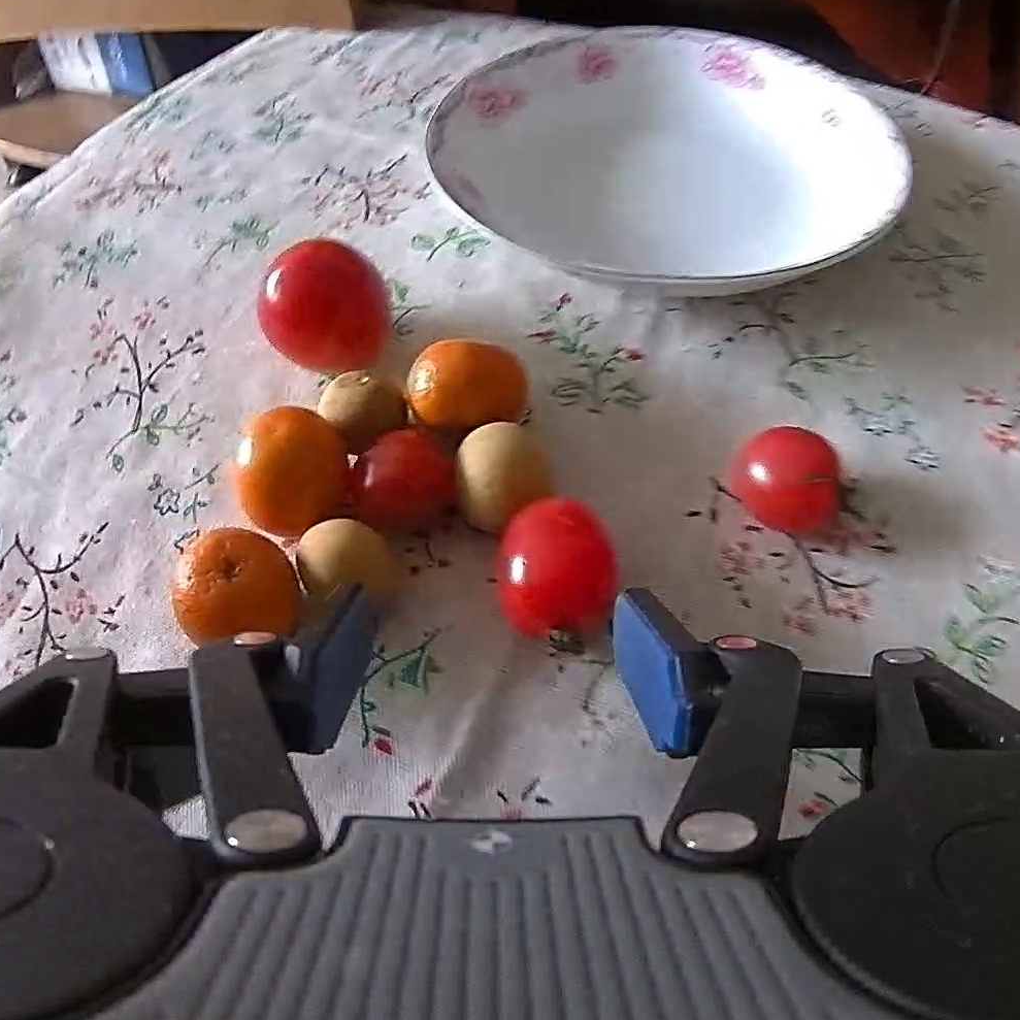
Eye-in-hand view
**Is the small red tomato at [555, 567] less than 1 centimeter in width?**
No.

**To be centred horizontally in the shot, must the white floral plate at [681, 163] move to the right or to the left?**
left

**Measured against the brown fruit at [360, 404], does the white floral plate at [681, 163] sit left or right in the frame?**
right

**Which is it in the photo: is the brown fruit at [360, 404] to the left or to the right of the small red tomato at [555, 567]?**
left

